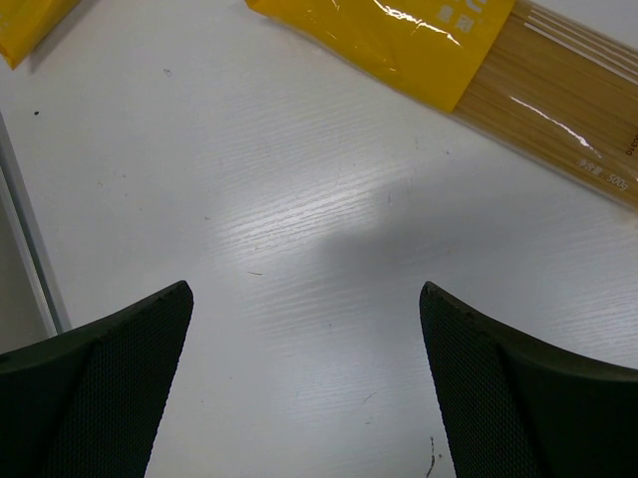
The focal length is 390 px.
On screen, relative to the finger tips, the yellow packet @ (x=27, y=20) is higher.
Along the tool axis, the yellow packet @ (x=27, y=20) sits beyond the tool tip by 22.9 cm.
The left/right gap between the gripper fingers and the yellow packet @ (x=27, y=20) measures 21.4 cm left.
